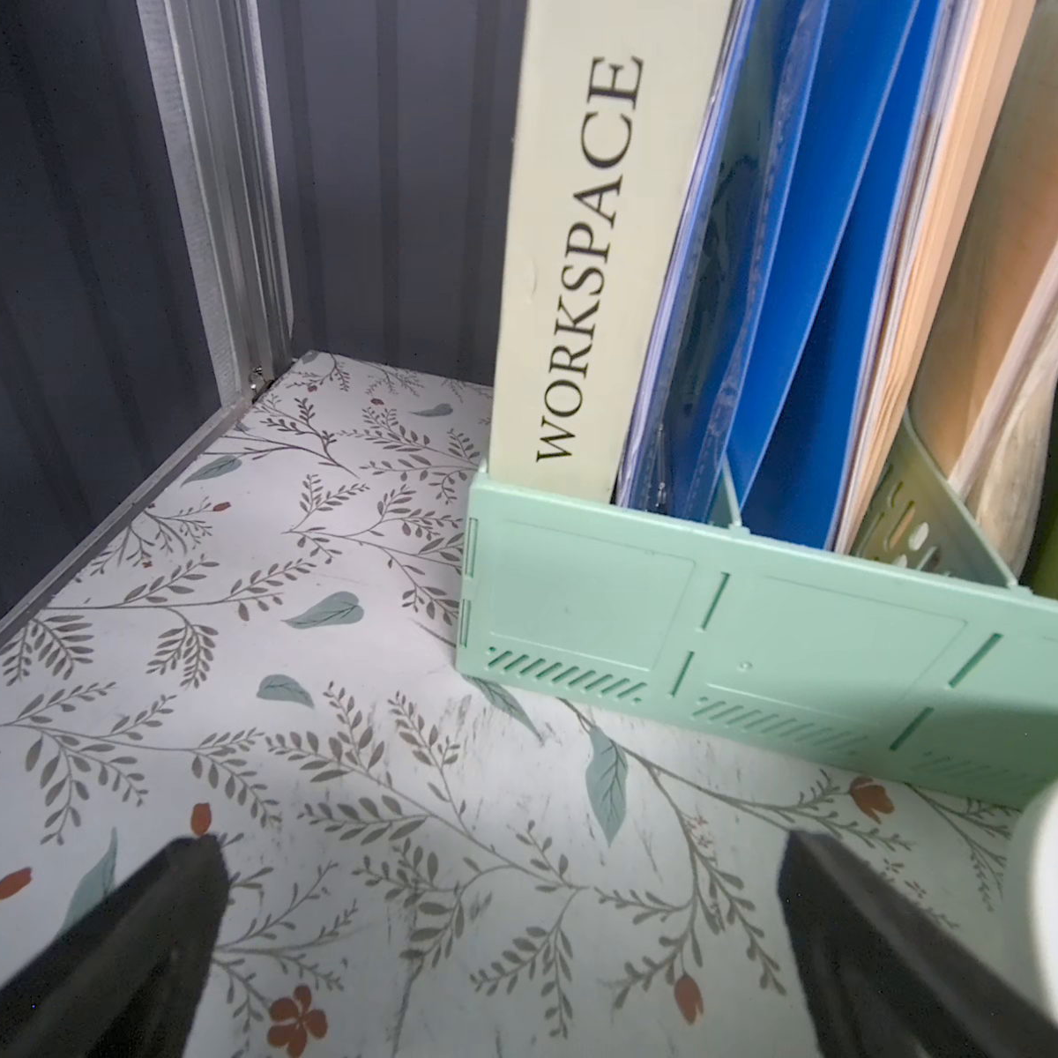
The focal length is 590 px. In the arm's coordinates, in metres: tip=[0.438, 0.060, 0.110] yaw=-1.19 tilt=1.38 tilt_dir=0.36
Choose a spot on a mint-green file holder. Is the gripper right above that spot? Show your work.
Mint-green file holder: pixel (945, 681)
Spot straight below the gripper: (459, 1050)
Offset right in the image ≈ 0.151 m
Offset up in the image ≈ 0.078 m
Image right, in the arm's axes = (cos(yaw), sin(yaw)) = (cos(-1.19), sin(-1.19)) = (0.372, -0.928)
Image up, in the arm's axes = (-sin(yaw), cos(yaw)) = (0.928, 0.372)
Move = offset right × image right + offset up × image up = 0.151 × (0.372, -0.928) + 0.078 × (0.928, 0.372) = (0.129, -0.111) m
Goal = tip + move = (0.438, 0.060) + (0.129, -0.111) = (0.567, -0.051) m
Length of the move = √(0.129² + (-0.111)²) = 0.170 m
Lined up (within 0.02 m)? 0.170 ≥ 0.02, so no
